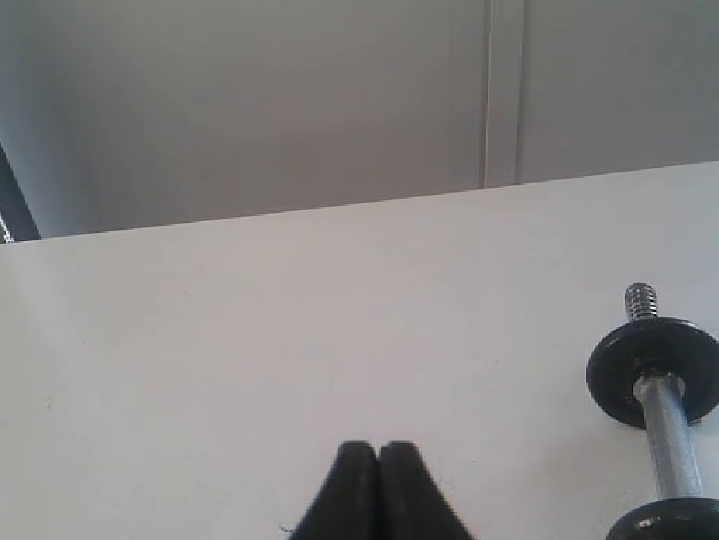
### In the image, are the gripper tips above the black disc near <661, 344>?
No.

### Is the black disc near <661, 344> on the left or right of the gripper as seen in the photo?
Right.

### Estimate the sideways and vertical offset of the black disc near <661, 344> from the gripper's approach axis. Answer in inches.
Right: 7.7 in, then down: 4.5 in.

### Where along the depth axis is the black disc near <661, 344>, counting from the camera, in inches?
About 18.3 in.

